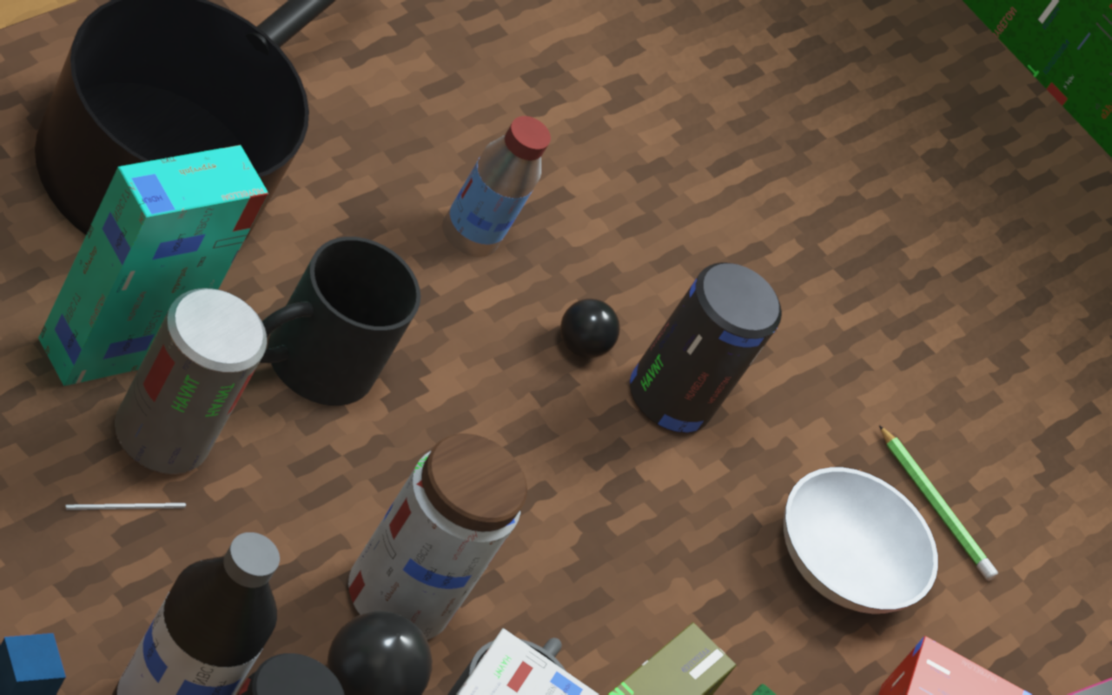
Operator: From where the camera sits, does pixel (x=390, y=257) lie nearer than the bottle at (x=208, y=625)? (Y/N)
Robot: N.
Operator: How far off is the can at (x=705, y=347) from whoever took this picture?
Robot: About 2.33 meters.
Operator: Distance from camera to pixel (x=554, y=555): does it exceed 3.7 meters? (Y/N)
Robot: N.
